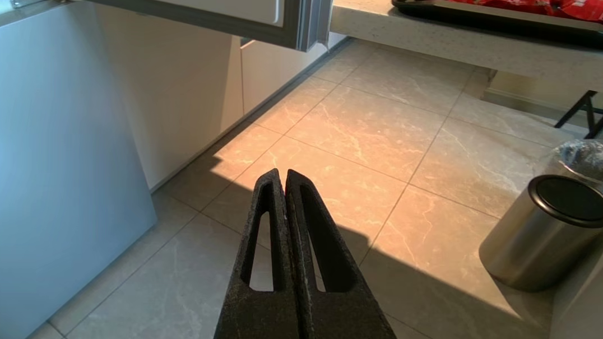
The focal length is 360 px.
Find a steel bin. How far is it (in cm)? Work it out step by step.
Location: (543, 231)
Opposite edges: (517, 199), (573, 263)
Apparent span = √((573 - 517)² + (263 - 199)²) = 85 px
True span ≈ 25.2 cm
Depth = focal length · true span / apparent span = 360 · 25.2 / 85 = 106.7 cm
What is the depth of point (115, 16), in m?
0.965
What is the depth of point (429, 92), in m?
2.015
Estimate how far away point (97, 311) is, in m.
1.145
